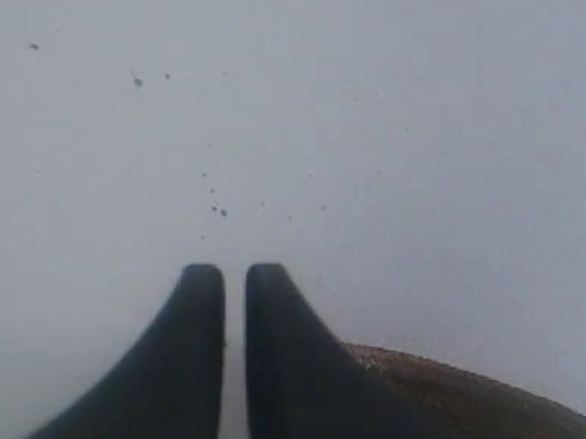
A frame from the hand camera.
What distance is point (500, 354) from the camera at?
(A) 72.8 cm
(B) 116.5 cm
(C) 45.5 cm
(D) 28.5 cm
A
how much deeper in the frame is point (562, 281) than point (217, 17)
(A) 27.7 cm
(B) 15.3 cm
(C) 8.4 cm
B
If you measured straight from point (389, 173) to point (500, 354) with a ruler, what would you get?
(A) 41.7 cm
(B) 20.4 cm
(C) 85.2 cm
B
